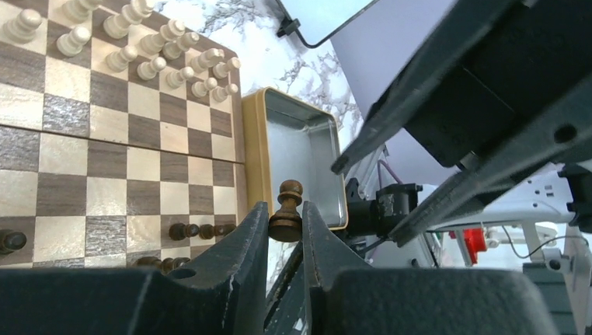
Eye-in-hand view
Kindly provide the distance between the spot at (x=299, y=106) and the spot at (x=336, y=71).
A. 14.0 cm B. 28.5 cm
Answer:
B
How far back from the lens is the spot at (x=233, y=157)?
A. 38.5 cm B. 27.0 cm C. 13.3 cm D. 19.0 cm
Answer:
A
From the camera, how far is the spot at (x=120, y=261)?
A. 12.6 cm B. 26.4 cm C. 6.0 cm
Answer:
B
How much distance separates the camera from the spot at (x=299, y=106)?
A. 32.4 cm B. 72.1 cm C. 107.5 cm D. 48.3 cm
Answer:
D
